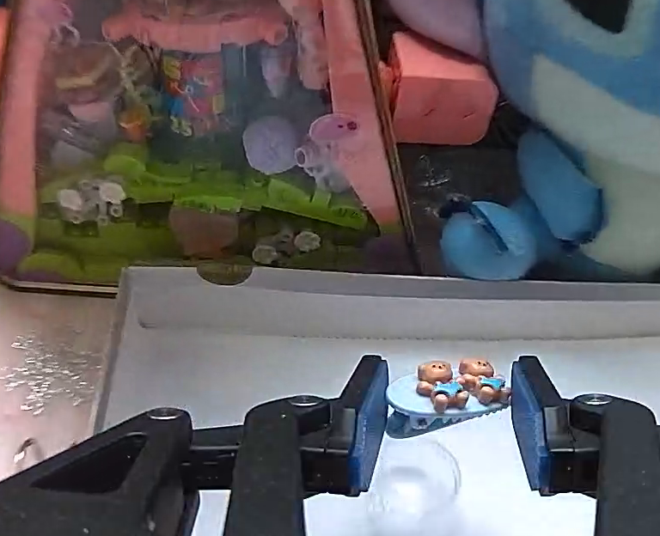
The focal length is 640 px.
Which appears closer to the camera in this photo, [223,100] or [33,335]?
[223,100]

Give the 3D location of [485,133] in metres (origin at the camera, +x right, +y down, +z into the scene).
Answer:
(0.063, -0.056, 0.255)

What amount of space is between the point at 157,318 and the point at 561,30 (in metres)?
0.18

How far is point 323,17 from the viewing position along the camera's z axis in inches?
7.44

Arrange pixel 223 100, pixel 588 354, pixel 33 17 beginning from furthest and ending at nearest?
1. pixel 588 354
2. pixel 223 100
3. pixel 33 17

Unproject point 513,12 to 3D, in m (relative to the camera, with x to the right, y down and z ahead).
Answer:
(0.064, -0.092, 0.211)

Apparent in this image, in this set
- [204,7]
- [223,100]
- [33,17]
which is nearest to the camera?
[33,17]

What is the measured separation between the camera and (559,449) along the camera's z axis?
0.318 ft

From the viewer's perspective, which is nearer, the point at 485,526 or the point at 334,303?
the point at 485,526

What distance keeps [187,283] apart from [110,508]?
0.16 m

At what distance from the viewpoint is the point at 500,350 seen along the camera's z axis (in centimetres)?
25.6

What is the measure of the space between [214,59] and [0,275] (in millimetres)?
132

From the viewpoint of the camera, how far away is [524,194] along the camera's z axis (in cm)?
25.0

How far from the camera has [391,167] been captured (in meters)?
0.22

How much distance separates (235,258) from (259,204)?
0.03 m

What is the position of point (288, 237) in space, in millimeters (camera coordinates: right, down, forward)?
(-16, -12, 249)

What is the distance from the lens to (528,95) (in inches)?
8.91

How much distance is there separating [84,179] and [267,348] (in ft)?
0.31

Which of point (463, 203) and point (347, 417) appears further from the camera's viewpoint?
point (463, 203)

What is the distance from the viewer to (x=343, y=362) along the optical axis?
0.806 ft

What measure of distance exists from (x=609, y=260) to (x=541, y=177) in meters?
0.05

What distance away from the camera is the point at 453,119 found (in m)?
0.25

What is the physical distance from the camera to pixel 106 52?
20.0 centimetres
